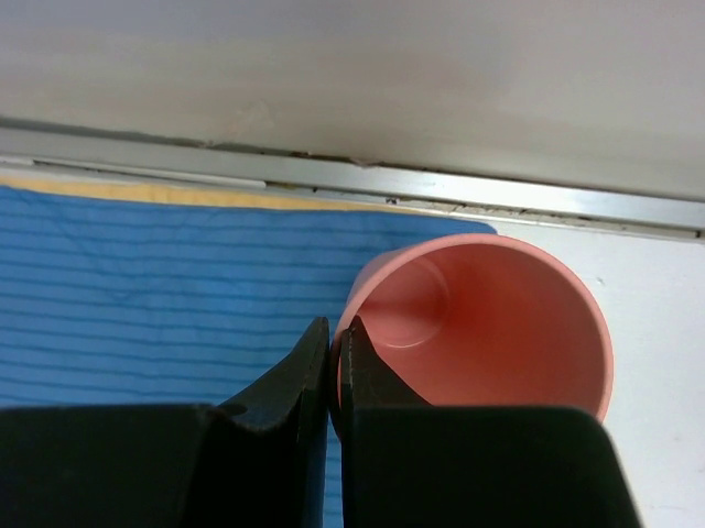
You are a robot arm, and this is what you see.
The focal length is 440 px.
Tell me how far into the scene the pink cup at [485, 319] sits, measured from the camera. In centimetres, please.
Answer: 20.6 centimetres.
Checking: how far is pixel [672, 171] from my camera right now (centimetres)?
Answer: 28.8 centimetres.
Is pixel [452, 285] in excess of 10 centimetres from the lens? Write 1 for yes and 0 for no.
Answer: 1
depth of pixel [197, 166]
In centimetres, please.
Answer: 32.3 centimetres.
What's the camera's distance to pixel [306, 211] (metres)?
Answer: 0.299 metres.
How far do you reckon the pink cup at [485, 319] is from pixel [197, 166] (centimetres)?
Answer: 23.5 centimetres.
